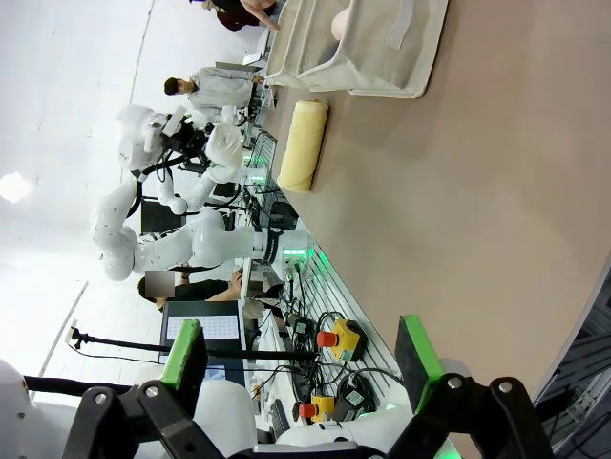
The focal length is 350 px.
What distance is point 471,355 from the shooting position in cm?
29.7

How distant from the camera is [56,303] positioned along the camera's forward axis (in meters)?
3.180

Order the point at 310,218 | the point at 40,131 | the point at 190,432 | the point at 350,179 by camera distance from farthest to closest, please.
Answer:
the point at 40,131 > the point at 310,218 > the point at 350,179 > the point at 190,432

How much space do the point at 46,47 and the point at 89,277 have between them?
3.189m

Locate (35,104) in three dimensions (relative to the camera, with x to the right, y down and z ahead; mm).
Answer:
(-3595, -1742, 3351)

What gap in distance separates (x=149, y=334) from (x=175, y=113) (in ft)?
10.588

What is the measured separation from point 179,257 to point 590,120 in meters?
1.111

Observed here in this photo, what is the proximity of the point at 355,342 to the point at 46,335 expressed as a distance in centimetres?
347.4

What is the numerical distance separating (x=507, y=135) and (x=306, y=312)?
3.124 ft

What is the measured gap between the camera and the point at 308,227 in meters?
0.800

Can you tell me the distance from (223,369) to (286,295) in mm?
380

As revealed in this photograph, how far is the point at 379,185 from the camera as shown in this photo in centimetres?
51.5

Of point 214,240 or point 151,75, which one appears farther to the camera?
point 151,75

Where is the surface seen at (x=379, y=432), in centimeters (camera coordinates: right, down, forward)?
(11.6, 31.1, 48.0)

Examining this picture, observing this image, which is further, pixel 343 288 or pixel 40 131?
pixel 40 131

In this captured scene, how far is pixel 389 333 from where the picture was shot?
435mm

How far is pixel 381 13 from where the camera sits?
0.359 m

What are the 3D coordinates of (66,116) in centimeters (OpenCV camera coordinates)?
(-315.9, -157.4, 359.5)

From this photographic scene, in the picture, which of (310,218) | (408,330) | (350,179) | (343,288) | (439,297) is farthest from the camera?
(343,288)

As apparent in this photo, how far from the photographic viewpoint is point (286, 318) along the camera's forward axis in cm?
125.9

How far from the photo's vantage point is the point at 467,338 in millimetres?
307

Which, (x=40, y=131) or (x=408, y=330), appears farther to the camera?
(x=40, y=131)

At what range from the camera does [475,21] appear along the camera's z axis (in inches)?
12.54
